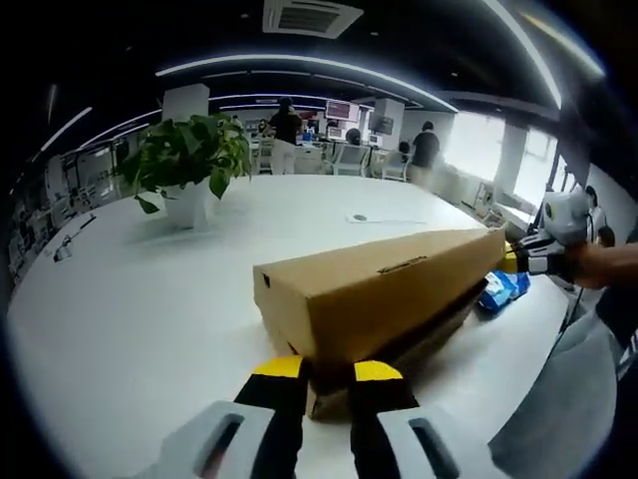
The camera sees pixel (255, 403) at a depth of 62 mm.
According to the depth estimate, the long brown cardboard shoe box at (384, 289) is 101 mm from the camera.
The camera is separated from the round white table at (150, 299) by 254 mm.
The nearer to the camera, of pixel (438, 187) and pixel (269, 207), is pixel (269, 207).
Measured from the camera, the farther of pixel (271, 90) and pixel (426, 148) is pixel (271, 90).
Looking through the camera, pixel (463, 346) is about 255 mm away.
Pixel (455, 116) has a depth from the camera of 3493 mm.
